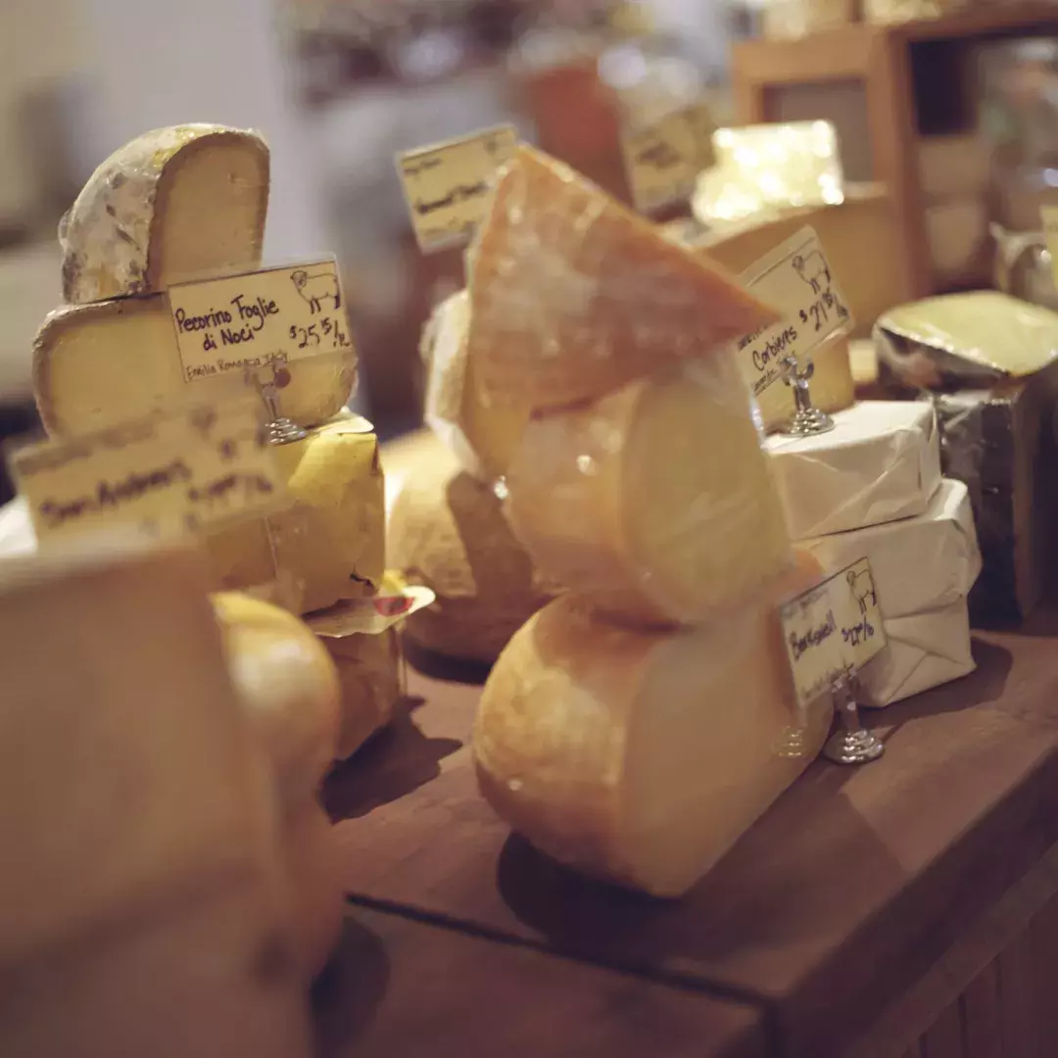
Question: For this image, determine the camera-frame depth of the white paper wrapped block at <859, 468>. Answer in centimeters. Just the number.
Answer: 95.8

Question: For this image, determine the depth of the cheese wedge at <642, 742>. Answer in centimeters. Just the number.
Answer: 81.2

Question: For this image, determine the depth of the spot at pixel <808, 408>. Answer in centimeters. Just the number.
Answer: 99.8

